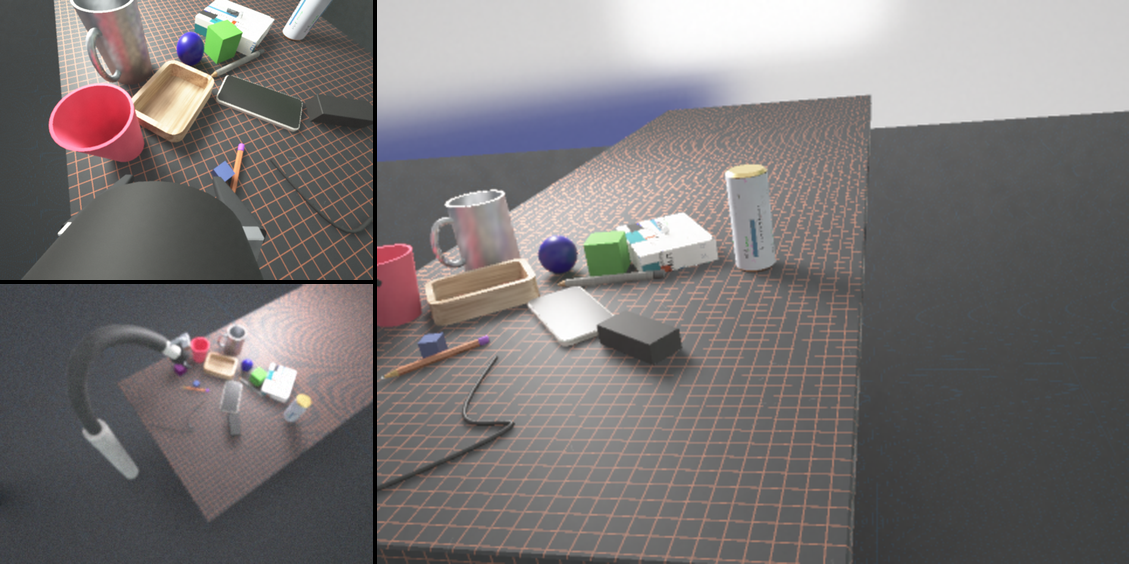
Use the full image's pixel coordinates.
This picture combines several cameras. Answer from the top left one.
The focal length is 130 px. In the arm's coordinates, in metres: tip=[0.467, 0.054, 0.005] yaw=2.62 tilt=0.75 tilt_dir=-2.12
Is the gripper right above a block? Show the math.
Block: at (223, 171)
Where the gripper would land if it went straight down: (176, 186)
Gap right in the image ≈ 0.062 m
Gap up in the image ≈ 0.019 m
Image right, in the arm's axes = (cos(yaw), sin(yaw)) = (cos(2.62), sin(2.62)) = (-0.867, 0.498)
Image up, in the arm's axes = (-sin(yaw), cos(yaw)) = (-0.498, -0.867)
Move = gap right * image right + gap up * image up = 0.062 * (-0.867, 0.498) + 0.019 * (-0.498, -0.867) = (-0.063, 0.014) m
New position = tip + move = (0.467, 0.054) + (-0.063, 0.014) = (0.404, 0.068) m
Length of the move = sqrt((-0.063)^2 + 0.014^2) = 0.065 m
Lined up (within 0.02 m)? 0.065 >= 0.02, so no
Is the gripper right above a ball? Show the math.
Ball: at (190, 48)
Where the gripper would land if it went straight down: (176, 186)
Gap right in the image ≈ 0.014 m
Gap up in the image ≈ 0.229 m
Image right, in the arm's axes = (cos(yaw), sin(yaw)) = (cos(2.62), sin(2.62)) = (-0.867, 0.498)
Image up, in the arm's axes = (-sin(yaw), cos(yaw)) = (-0.498, -0.867)
Move = gap right * image right + gap up * image up = 0.014 * (-0.867, 0.498) + 0.229 * (-0.498, -0.867) = (-0.126, -0.192) m
New position = tip + move = (0.467, 0.054) + (-0.126, -0.192) = (0.341, -0.138) m
Length of the move = sqrt((-0.126)^2 + (-0.192)^2) = 0.230 m
Lined up (within 0.02 m)? 0.230 >= 0.02, so no
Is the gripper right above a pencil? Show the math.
Pencil: at (237, 167)
Where the gripper would land if it went straight down: (176, 186)
Gap right in the image ≈ 0.086 m
Gap up in the image ≈ 0.027 m
Image right, in the arm's axes = (cos(yaw), sin(yaw)) = (cos(2.62), sin(2.62)) = (-0.867, 0.498)
Image up, in the arm's axes = (-sin(yaw), cos(yaw)) = (-0.498, -0.867)
Move = gap right * image right + gap up * image up = 0.086 * (-0.867, 0.498) + 0.027 * (-0.498, -0.867) = (-0.088, 0.019) m
New position = tip + move = (0.467, 0.054) + (-0.088, 0.019) = (0.379, 0.073) m
Length of the move = sqrt((-0.088)^2 + 0.019^2) = 0.090 m
Lined up (within 0.02 m)? 0.090 >= 0.02, so no
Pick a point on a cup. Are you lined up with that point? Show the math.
Cup: at (97, 123)
Where the gripper would land if it went straight down: (176, 186)
Gap right in the image ≈ -0.106 m
Gap up in the image ≈ 0.075 m
Image right, in the arm's axes = (cos(yaw), sin(yaw)) = (cos(2.62), sin(2.62)) = (-0.867, 0.498)
Image up, in the arm's axes = (-sin(yaw), cos(yaw)) = (-0.498, -0.867)
Move = gap right * image right + gap up * image up = -0.106 * (-0.867, 0.498) + 0.075 * (-0.498, -0.867) = (0.055, -0.118) m
New position = tip + move = (0.467, 0.054) + (0.055, -0.118) = (0.522, -0.064) m
Length of the move = sqrt(0.055^2 + (-0.118)^2) = 0.130 m
Lined up (within 0.02 m)? 0.130 >= 0.02, so no
